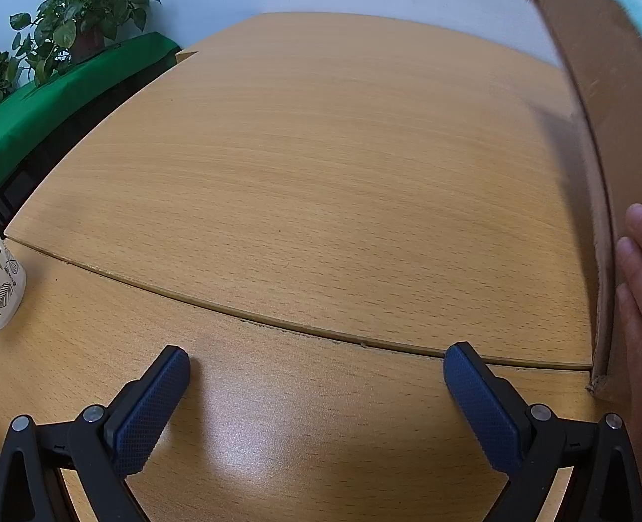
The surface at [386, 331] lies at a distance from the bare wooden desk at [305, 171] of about 99 millimeters.
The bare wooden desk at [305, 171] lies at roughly 166 millimeters from the camera.
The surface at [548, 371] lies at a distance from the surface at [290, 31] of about 552 millimeters.
